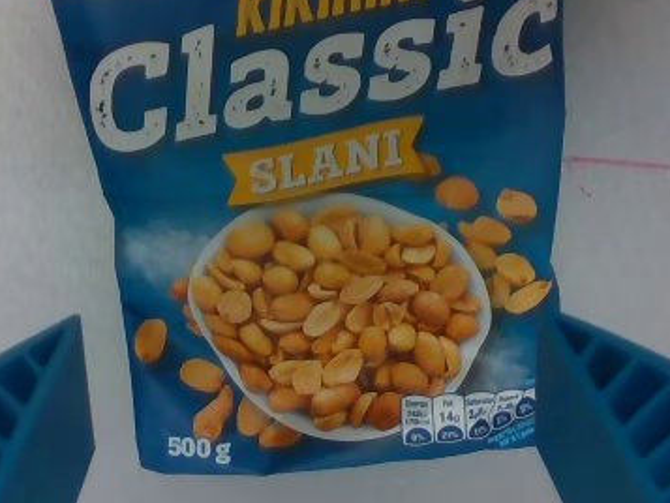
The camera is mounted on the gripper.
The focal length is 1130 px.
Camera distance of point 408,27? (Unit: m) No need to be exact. 0.29
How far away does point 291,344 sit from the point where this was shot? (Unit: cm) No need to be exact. 34
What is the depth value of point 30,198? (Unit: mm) 350
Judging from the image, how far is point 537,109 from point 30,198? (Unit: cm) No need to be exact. 16
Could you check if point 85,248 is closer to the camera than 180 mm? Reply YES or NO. NO
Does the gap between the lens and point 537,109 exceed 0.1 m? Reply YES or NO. YES
